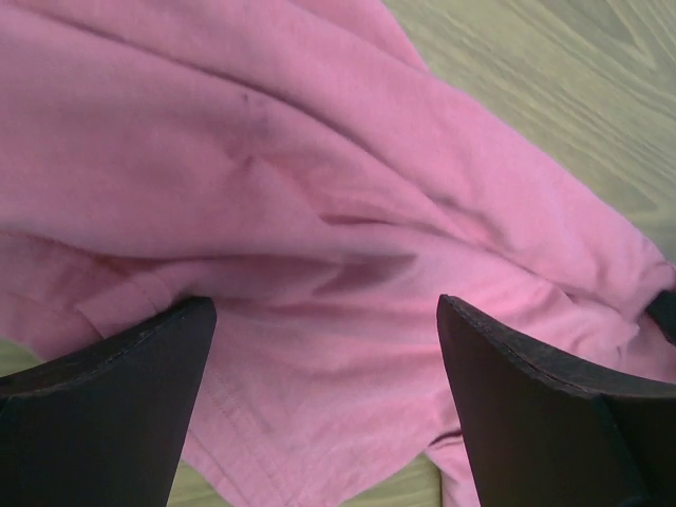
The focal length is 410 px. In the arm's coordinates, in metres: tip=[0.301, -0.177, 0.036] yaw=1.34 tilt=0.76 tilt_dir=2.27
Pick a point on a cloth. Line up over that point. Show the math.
Cloth: at (266, 157)
Where the gripper would land: (305, 290)
Gap right in the image ≈ -0.014 m
Gap up in the image ≈ 0.051 m
Image right, in the arm's axes = (cos(yaw), sin(yaw)) = (cos(1.34), sin(1.34)) = (0.229, 0.973)
Image up, in the arm's axes = (-sin(yaw), cos(yaw)) = (-0.973, 0.229)
Move = gap right * image right + gap up * image up = -0.014 * (0.229, 0.973) + 0.051 * (-0.973, 0.229) = (-0.053, -0.002) m
Target = tip + move = (0.301, -0.177) + (-0.053, -0.002) = (0.248, -0.179) m
Length of the move = sqrt((-0.053)^2 + (-0.002)^2) = 0.053 m
Lined up to begin with (within 0.02 m)? 0.053 >= 0.02, so no
